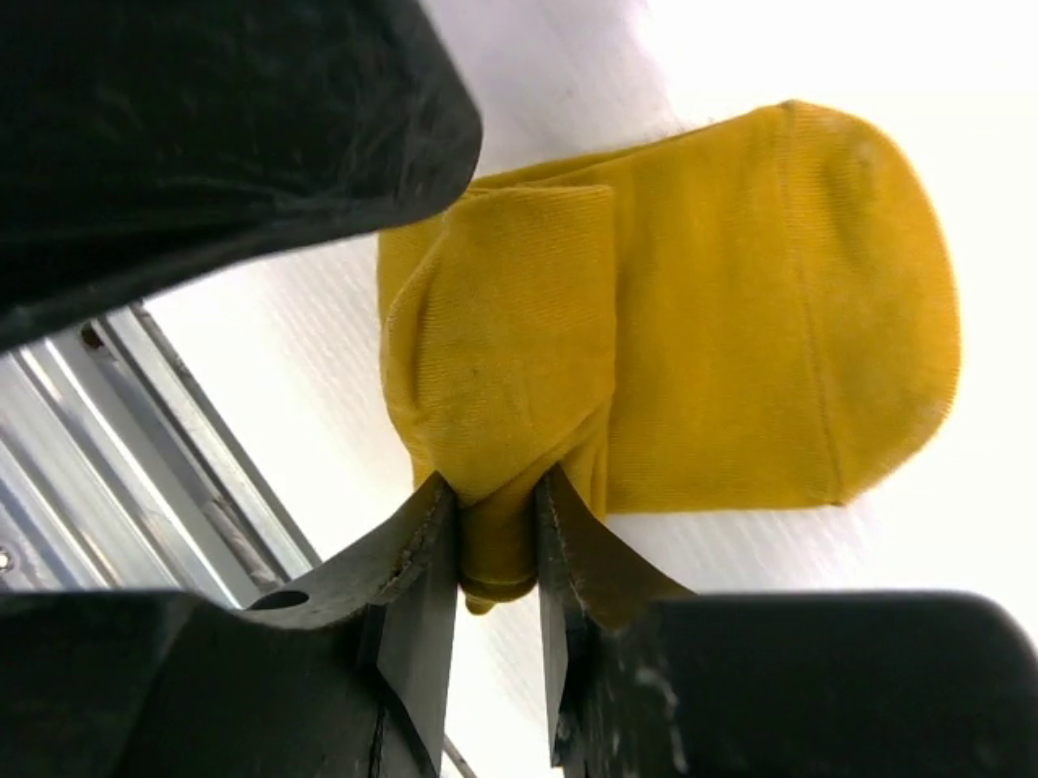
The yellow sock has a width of 10.8 centimetres.
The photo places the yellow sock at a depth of 13.0 centimetres.
